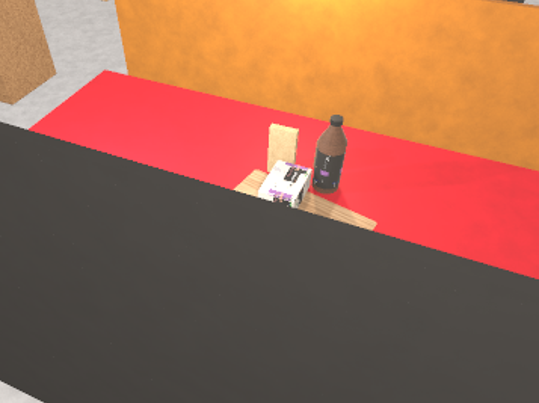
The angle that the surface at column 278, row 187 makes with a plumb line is 89°.
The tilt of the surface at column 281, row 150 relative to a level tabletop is 90°.
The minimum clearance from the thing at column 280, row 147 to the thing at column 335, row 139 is 0.054 m.
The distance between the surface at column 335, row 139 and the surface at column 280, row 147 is 0.155 m.
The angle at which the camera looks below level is 42°.
